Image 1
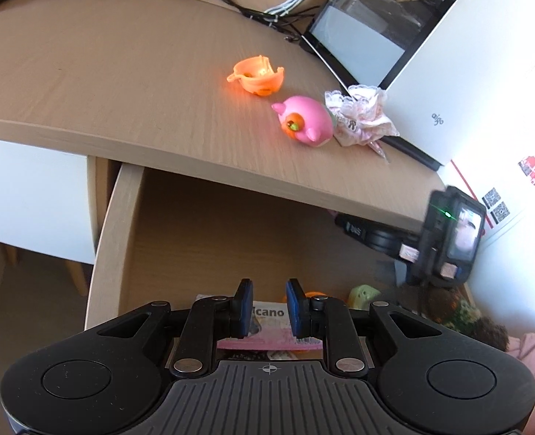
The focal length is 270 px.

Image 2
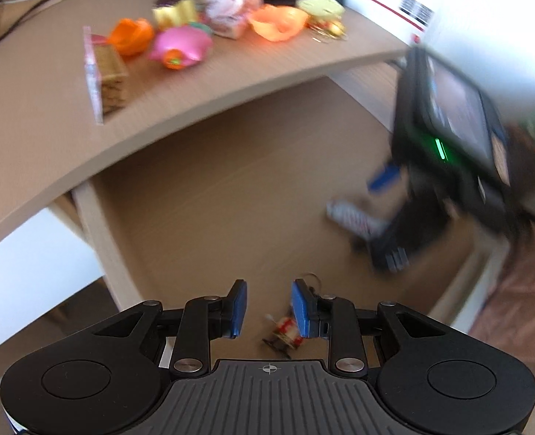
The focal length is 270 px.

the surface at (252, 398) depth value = 49 mm
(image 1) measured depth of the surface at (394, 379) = 51 mm
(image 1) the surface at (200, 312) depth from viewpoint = 87 mm
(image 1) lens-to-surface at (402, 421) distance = 38 mm
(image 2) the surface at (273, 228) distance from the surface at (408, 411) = 254 mm
